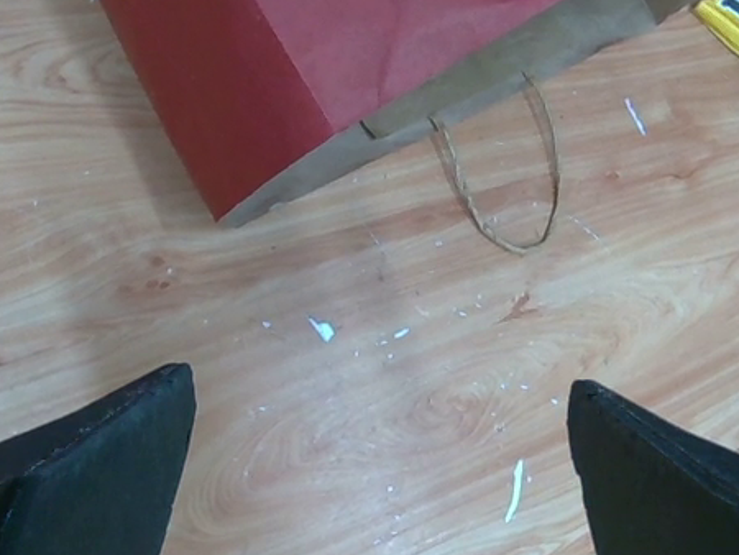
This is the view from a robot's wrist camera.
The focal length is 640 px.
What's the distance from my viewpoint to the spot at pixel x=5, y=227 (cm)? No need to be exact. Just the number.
28
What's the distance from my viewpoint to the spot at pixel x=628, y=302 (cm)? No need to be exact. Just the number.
39
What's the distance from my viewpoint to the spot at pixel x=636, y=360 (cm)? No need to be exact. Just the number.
39
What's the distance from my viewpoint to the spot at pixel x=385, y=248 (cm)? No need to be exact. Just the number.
34
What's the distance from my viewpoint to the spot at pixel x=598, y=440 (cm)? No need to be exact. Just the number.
13
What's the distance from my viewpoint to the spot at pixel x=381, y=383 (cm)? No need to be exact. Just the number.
33
